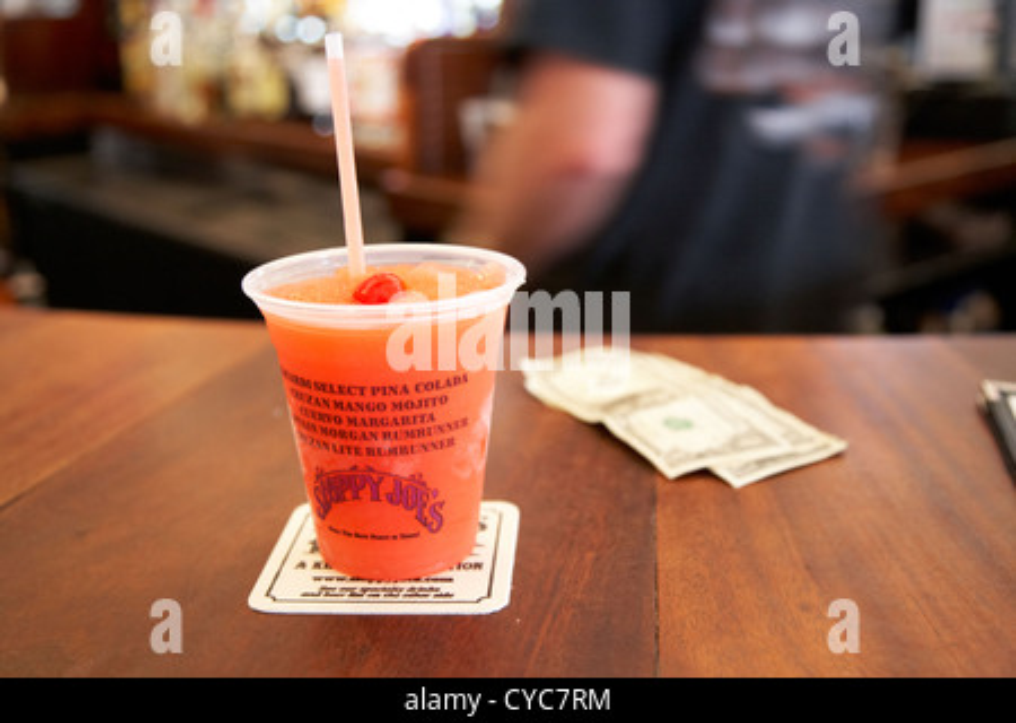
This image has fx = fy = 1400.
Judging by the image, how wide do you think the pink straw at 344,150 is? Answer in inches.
Approx. 0.2 inches

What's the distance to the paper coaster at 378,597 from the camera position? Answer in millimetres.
Approx. 503 millimetres

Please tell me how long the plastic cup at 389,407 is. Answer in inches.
Approx. 4.7 inches

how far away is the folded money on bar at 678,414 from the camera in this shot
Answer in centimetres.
Approx. 65.1 centimetres

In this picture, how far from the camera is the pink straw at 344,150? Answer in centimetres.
Approx. 49.7 centimetres

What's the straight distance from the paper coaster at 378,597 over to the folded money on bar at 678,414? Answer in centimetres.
Approx. 20.3 centimetres

